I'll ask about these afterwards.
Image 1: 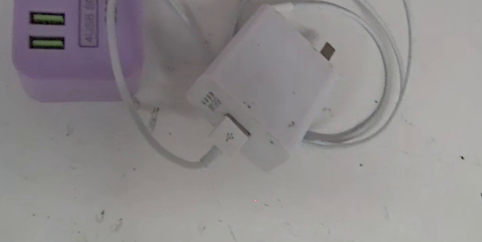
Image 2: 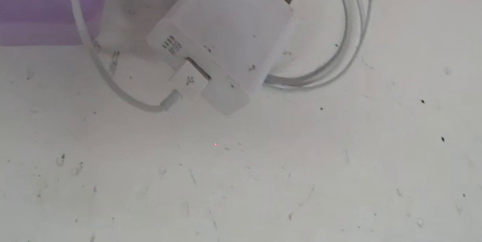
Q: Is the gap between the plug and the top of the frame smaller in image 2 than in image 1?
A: yes
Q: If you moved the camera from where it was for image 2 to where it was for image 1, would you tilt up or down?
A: up
